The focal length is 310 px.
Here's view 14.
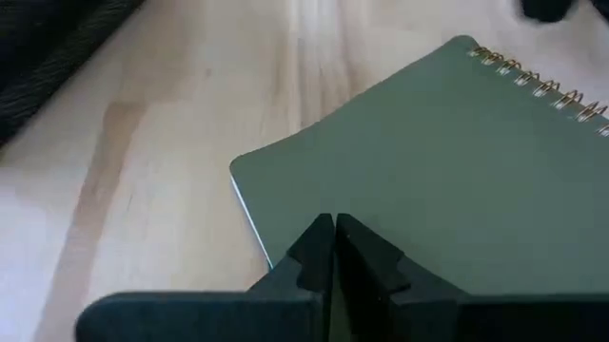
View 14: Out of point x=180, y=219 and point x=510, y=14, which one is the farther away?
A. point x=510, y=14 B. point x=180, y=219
A
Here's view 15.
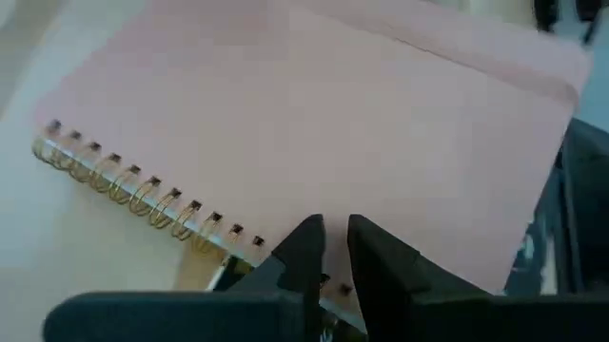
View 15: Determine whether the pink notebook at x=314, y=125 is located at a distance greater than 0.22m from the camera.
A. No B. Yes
A
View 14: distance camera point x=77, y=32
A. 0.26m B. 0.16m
B
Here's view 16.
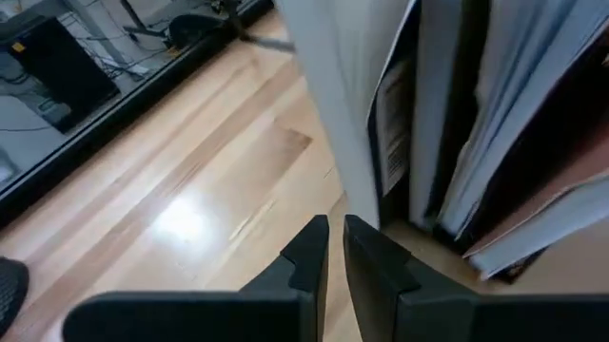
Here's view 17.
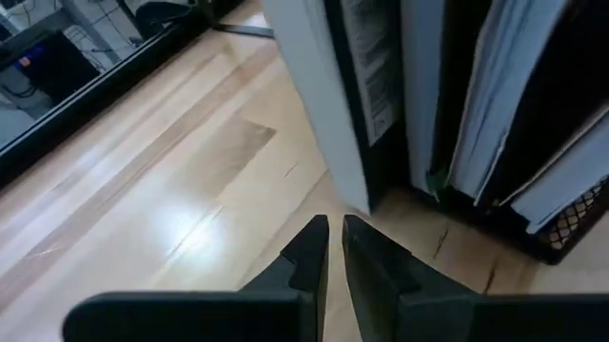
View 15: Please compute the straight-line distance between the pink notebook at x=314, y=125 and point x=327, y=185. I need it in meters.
0.03m
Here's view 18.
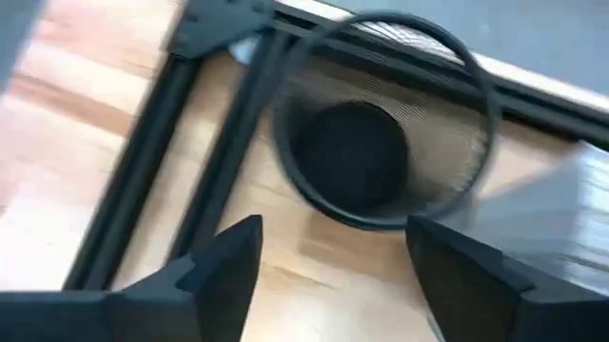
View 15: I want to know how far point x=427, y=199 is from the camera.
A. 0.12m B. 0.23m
A
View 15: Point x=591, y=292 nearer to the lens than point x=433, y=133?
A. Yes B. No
B
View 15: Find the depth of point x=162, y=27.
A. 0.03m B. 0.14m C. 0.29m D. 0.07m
B
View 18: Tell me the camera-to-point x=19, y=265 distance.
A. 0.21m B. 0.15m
A
